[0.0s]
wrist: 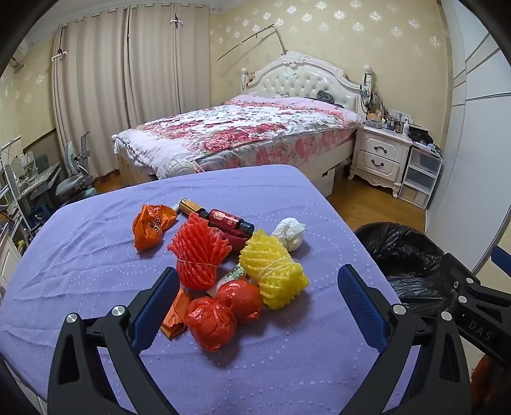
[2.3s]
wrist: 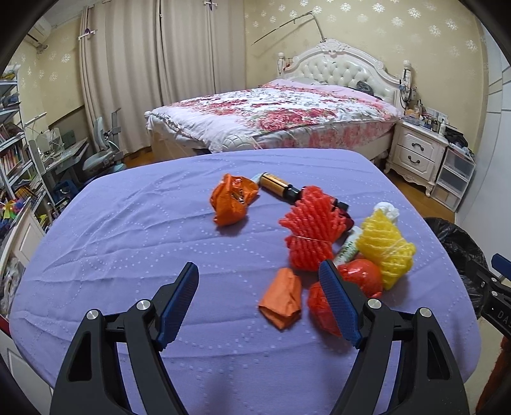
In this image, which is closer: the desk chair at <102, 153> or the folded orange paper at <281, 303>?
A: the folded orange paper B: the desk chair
A
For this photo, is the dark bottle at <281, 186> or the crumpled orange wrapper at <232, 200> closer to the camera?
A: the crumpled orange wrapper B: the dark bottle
A
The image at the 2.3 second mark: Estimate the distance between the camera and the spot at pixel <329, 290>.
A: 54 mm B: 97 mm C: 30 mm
B
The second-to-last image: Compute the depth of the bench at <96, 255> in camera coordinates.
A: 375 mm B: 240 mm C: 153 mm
B
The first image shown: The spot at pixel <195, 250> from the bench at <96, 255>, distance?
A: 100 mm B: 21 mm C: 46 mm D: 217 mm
D
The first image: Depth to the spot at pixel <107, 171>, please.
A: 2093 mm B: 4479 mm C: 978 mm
A
